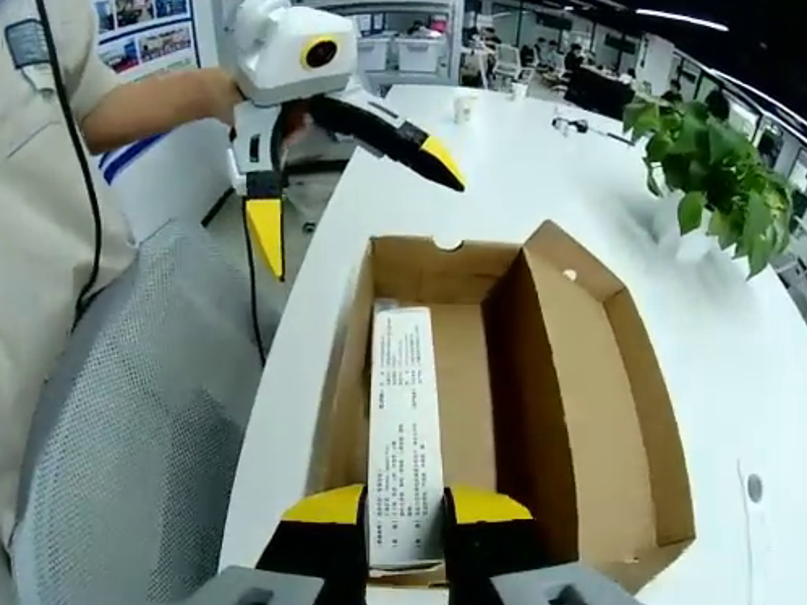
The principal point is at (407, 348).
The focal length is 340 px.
1. Where is the white strip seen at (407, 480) located with respect to the camera? Answer as x, y, z in mm, with axes x right, y up, z backward.
0, -51, -115
